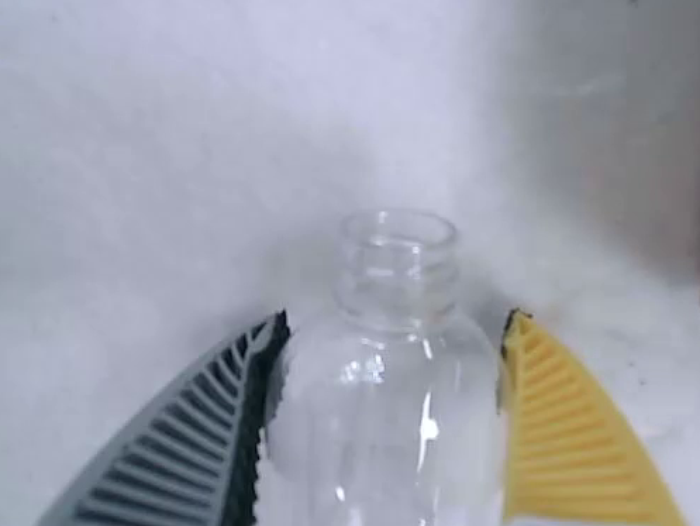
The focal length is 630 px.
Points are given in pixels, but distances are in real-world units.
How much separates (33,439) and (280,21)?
0.101 meters

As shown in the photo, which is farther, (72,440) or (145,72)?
(72,440)

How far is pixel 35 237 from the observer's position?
0.399 feet

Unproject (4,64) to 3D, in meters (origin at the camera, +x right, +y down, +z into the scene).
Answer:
(-0.060, -0.034, 0.110)

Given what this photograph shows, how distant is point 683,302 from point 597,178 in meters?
0.031

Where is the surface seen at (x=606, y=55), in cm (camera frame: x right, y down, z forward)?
(4.3, -3.5, 10.6)

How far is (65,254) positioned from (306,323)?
4.8 cm

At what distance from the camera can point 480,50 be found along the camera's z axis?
106 mm

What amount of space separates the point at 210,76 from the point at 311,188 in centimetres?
2.6

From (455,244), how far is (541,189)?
0.060ft

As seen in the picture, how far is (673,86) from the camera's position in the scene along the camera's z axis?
0.351ft

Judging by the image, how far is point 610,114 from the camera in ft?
0.358

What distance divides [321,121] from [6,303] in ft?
0.238

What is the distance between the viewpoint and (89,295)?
126mm

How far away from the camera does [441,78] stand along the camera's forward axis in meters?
0.108

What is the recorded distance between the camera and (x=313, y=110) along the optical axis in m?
0.110

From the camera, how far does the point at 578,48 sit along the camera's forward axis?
0.105 metres

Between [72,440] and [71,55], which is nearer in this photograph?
[71,55]

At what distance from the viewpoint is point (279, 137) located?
112 mm

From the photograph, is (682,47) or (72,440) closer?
(682,47)

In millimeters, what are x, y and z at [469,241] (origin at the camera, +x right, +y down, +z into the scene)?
(22, -4, 119)
